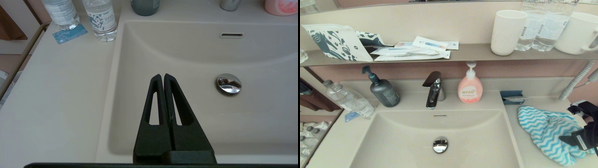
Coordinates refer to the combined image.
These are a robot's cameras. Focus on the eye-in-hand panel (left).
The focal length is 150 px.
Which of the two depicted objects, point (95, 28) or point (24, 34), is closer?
point (95, 28)

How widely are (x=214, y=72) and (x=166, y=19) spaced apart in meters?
0.214

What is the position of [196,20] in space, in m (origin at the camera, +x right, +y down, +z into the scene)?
(0.128, -0.173, 0.395)

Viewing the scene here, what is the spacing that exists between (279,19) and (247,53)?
10.8 centimetres

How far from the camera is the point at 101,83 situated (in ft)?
1.149

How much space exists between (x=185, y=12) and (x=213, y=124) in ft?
1.001

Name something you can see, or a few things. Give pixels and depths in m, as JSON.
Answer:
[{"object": "basin", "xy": [185, 58], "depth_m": 0.459}, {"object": "chrome drain plug", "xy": [228, 84], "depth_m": 0.417}]

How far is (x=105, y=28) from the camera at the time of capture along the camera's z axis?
0.385 metres

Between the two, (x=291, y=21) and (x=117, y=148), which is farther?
(x=291, y=21)

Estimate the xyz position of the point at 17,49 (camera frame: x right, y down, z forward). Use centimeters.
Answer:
(-55.7, -15.5, 63.8)

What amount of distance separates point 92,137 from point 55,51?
26.4 centimetres

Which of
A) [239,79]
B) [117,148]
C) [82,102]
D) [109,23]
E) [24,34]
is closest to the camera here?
[117,148]

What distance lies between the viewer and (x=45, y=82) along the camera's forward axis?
349mm

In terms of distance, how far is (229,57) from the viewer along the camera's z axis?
45.4 cm

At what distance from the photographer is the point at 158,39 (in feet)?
1.389

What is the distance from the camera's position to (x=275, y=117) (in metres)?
0.365

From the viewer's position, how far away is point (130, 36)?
1.321 feet

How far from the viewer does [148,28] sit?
40.2cm
